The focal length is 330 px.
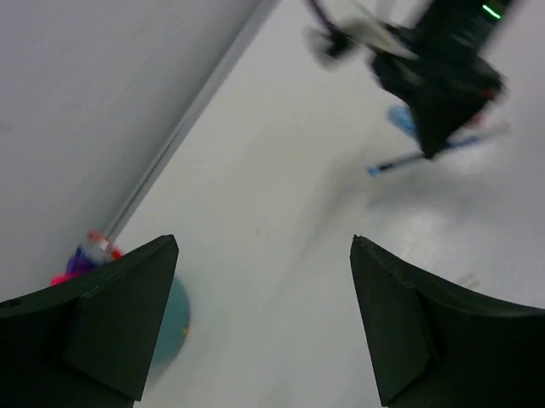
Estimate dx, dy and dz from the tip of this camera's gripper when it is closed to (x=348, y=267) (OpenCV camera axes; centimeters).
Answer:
(9.9, 6.1, 27.2)

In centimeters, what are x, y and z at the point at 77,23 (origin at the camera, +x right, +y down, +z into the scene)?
(-26.6, -24.3, 44.3)

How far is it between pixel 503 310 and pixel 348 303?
0.359 m

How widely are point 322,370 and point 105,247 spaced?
0.311 m

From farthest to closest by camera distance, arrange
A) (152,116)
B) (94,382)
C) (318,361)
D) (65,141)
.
(152,116)
(65,141)
(318,361)
(94,382)

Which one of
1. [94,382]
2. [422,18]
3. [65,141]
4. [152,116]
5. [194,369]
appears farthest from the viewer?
[152,116]

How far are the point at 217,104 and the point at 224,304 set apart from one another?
0.335m

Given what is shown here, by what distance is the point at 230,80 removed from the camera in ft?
1.913

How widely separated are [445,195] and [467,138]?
0.262ft

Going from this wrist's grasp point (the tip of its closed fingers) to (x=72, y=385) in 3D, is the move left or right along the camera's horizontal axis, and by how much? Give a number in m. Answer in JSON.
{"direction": "left", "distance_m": 0.040}

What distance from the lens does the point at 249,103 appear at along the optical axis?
0.553 meters

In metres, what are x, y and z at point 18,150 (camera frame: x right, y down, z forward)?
(-0.353, -0.075, 0.453)

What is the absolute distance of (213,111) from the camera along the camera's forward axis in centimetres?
57.5

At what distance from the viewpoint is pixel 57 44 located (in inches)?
17.15

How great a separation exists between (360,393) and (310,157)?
12.08 inches

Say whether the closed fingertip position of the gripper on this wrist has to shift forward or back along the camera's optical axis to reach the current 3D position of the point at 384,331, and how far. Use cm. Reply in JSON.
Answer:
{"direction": "back", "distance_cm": 4.3}

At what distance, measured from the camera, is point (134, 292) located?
10.8cm

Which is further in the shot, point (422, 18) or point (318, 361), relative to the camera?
point (318, 361)

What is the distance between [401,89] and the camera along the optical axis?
271 millimetres

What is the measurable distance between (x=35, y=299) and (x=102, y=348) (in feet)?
0.071

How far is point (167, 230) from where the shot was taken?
1.760ft

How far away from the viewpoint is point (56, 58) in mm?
443

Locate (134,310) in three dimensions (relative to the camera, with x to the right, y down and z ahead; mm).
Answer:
(-46, 35, 109)

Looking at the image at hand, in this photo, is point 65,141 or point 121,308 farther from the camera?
point 65,141

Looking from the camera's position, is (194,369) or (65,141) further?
(65,141)

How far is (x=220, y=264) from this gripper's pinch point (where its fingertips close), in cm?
35.0

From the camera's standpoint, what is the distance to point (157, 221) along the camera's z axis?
0.549 m
